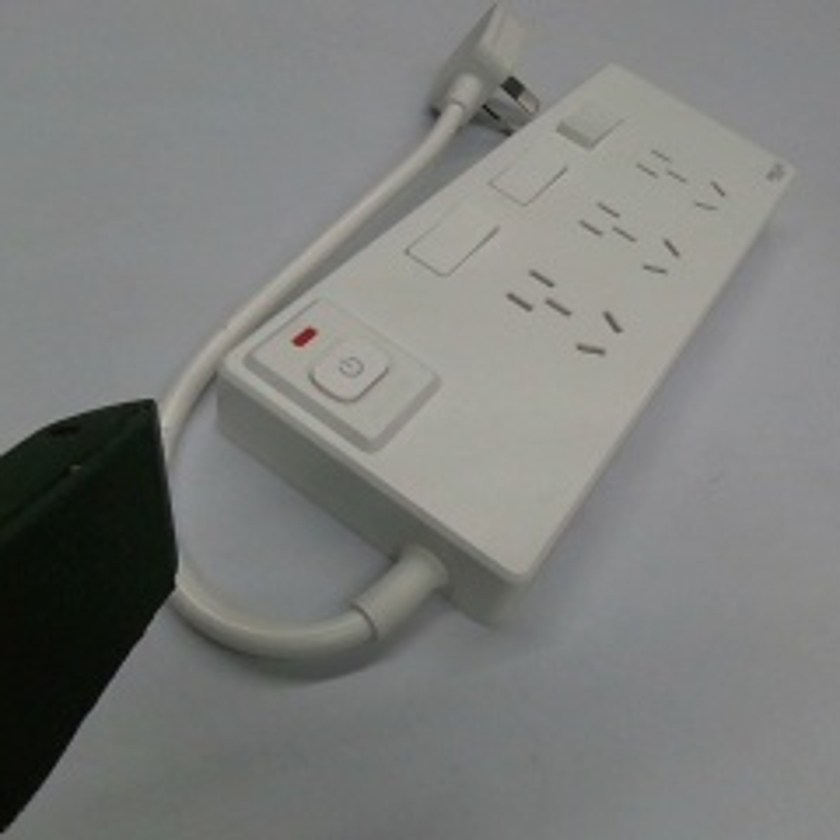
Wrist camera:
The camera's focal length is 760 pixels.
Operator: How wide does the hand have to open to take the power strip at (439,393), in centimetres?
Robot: 8.4 centimetres
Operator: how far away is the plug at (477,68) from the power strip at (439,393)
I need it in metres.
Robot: 0.145 metres
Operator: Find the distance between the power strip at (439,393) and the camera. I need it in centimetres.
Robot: 18.3 centimetres
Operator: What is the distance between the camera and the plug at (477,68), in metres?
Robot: 0.267 metres
